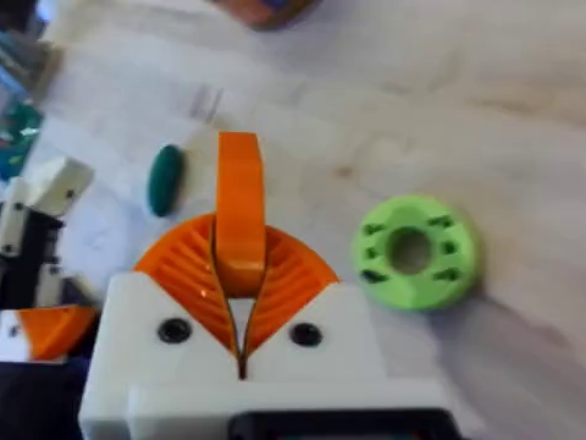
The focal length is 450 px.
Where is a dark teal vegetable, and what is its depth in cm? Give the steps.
Location: (164, 180)
Edges: (155, 214), (175, 146)
Apparent span = sqrt((175 - 155)^2 + (214 - 146)^2) = 71 px
Physical span ≈ 8.9 cm
Depth = focal length * physical span / apparent span = 450 * 8.9 / 71 = 56.4 cm
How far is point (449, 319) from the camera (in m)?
0.329
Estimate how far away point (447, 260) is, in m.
0.322
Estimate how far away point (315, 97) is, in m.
0.465
